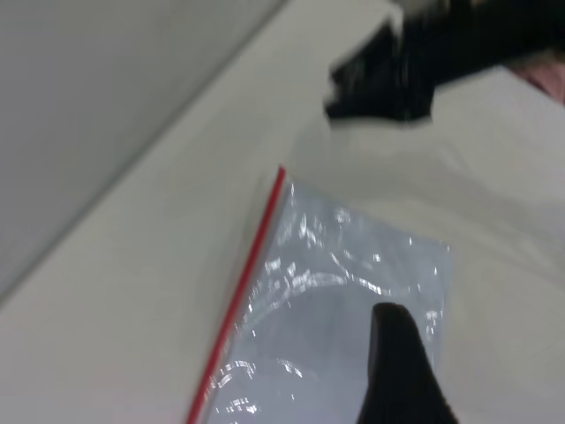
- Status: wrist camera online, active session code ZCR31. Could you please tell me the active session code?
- ZCR31
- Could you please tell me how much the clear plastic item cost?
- I'm sorry, but I can't tell its price from the photo.
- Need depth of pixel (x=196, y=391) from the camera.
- 19.5 in
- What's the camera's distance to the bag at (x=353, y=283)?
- 22.3 in
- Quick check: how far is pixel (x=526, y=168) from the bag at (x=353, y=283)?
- 12.4 in
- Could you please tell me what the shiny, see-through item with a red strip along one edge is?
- A clear plastic zip bag.
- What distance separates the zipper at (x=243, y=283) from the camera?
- 21.6 in
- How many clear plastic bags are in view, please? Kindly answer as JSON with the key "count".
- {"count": 1}
